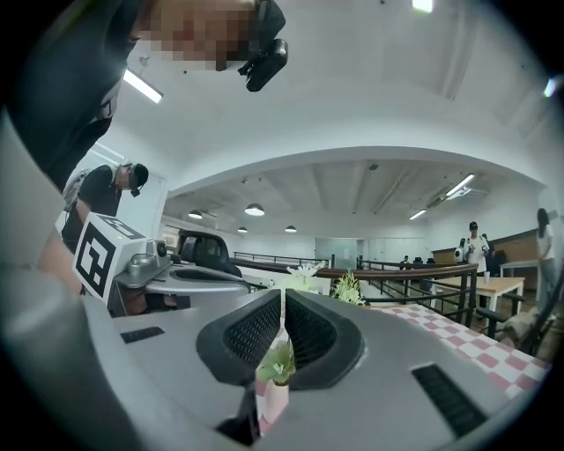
Prompt: Which has the larger distance to the camera, point [176, 185] or point [298, 220]?
a) point [298, 220]
b) point [176, 185]
Response: a

Prompt: Estimate the camera's range to point [169, 180].
a) 2.50 m
b) 5.14 m
c) 10.56 m
d) 21.69 m
Response: a

Prompt: Depth to point [404, 256], please.
a) 8.04 m
b) 12.37 m
c) 19.04 m
d) 5.23 m
Response: d

Prompt: Give me the range from the camera to point [338, 119].
a) 0.80 m
b) 0.47 m
c) 1.36 m
d) 0.27 m
Response: c

